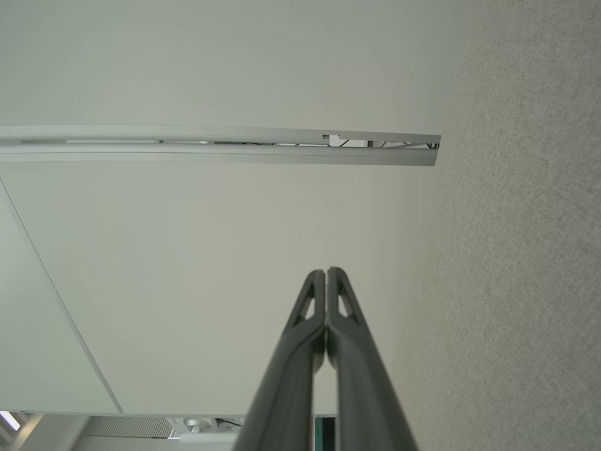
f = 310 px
Input: Depth-wise, how much farther is pixel 295,51 than pixel 539,319 (cm)?
Output: Roughly 34 centimeters.
Input: Depth-wise, how much farther is pixel 26,361 than pixel 15,240 (cm)?
Output: Roughly 15 centimeters.
Input: Depth-wise, how much farther is pixel 201,218 than pixel 409,374 (cm)?
Output: Roughly 23 centimeters.
Input: How far from the camera would you say pixel 30,275 is (cm)?
Output: The camera is 73 centimeters from pixel 30,275.
